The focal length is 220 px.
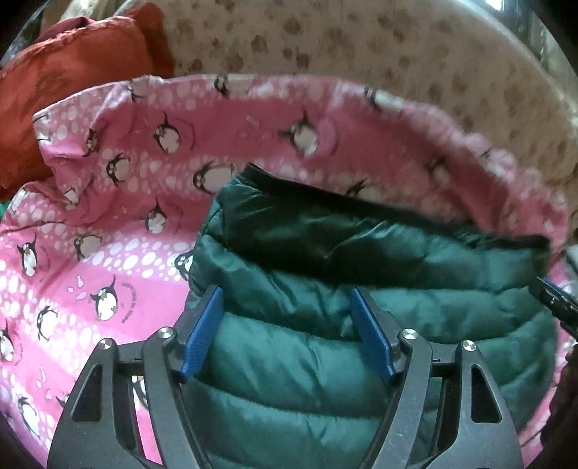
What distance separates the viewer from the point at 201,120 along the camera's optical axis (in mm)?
235

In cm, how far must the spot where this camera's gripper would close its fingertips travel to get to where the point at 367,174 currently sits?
19.0

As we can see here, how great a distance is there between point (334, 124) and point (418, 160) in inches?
4.61

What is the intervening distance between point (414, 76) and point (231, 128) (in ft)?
0.858

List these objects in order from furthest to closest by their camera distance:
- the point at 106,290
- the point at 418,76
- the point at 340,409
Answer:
the point at 418,76
the point at 106,290
the point at 340,409

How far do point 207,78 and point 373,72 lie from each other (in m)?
0.212

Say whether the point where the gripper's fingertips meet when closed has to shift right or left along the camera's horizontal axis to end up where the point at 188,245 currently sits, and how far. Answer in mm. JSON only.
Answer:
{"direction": "left", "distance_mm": 118}

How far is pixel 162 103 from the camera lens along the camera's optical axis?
21.6 cm

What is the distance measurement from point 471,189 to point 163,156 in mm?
433

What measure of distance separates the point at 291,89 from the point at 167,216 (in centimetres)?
23.4

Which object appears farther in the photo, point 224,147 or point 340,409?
point 224,147

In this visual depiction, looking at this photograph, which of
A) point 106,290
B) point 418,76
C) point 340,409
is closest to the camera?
point 340,409

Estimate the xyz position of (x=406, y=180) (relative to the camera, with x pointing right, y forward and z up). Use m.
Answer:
(0.152, 0.246, 0.072)

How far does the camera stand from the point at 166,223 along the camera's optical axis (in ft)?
0.896

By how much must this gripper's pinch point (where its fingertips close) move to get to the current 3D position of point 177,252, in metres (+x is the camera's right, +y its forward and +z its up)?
(-0.128, 0.112, 0.017)

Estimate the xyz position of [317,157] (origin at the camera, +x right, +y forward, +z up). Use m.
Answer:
(0.037, 0.249, 0.093)

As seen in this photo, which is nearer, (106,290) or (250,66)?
(106,290)

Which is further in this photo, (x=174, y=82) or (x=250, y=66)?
(x=250, y=66)

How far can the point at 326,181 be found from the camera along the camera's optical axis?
0.848ft

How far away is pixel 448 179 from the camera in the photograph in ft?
0.765

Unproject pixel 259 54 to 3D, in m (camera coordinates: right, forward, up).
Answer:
(-0.037, 0.230, 0.252)

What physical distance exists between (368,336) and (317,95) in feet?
0.840

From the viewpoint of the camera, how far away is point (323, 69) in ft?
0.755

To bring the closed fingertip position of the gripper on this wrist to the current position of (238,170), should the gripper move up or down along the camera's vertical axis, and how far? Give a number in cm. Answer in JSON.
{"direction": "up", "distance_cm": 11.5}

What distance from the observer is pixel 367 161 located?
24.4 cm

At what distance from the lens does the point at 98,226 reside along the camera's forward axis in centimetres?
24.4

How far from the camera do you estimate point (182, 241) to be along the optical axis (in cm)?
25.6
